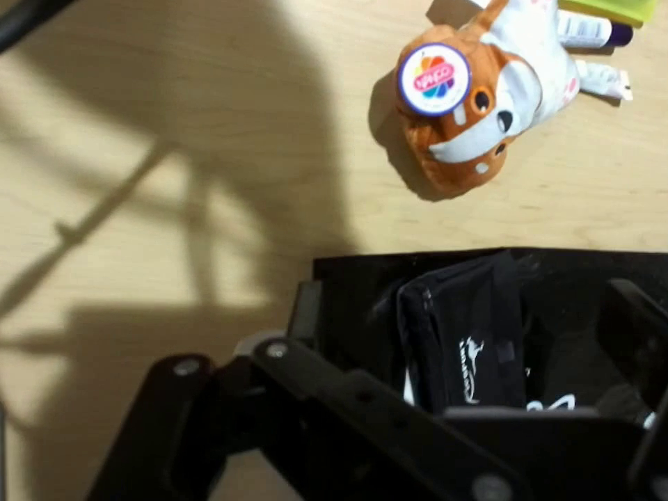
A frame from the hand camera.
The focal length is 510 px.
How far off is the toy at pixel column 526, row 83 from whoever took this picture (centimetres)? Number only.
28.6
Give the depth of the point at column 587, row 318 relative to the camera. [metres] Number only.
0.421
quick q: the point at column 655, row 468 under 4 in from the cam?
yep
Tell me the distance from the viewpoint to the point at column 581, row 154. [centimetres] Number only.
38.7
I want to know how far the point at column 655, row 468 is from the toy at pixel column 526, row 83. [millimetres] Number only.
259
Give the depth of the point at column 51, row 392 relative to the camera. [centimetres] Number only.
32.7
